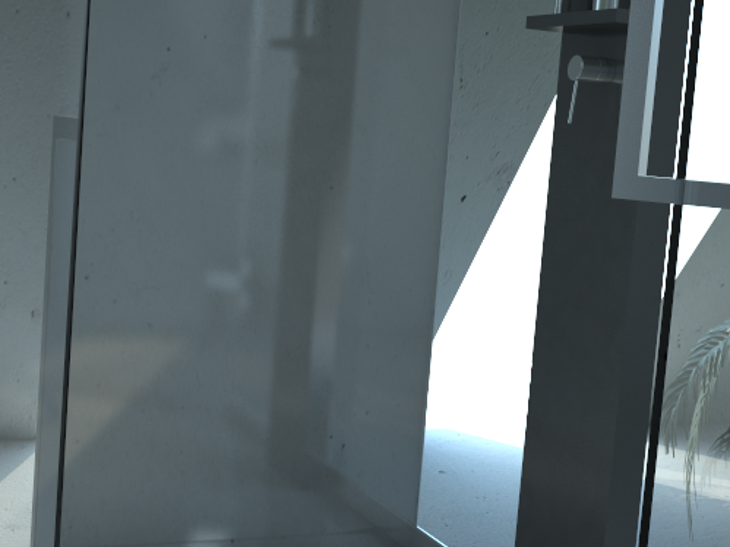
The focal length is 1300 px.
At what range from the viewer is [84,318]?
93.3 inches

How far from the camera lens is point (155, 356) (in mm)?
2434

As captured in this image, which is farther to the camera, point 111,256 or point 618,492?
point 111,256

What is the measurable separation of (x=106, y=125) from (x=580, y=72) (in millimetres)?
867

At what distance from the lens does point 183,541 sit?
2509mm

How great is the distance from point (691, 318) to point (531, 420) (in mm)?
1524

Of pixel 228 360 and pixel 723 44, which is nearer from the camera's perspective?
pixel 723 44

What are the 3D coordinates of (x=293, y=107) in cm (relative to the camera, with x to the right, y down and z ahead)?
(-14, -32, 248)

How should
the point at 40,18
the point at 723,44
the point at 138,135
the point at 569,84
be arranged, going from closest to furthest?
the point at 723,44, the point at 40,18, the point at 569,84, the point at 138,135

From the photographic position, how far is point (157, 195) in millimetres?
2395

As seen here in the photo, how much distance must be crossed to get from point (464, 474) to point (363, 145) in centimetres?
67

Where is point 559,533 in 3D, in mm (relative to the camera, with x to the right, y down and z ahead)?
(314, 420, 2116)

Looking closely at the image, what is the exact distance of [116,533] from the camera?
2.45 metres

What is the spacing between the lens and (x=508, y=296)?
7.86ft

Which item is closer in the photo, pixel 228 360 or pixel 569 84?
pixel 569 84

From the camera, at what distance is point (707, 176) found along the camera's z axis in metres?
0.69

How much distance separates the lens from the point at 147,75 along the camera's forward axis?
2.36m

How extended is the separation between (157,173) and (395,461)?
78cm

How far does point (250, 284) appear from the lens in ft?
8.18

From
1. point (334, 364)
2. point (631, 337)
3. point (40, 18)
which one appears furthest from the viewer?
point (334, 364)

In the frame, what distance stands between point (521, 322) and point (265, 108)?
0.63m

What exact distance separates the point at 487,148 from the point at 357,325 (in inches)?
17.3

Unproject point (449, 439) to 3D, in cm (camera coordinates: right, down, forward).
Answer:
(17, 33, 259)
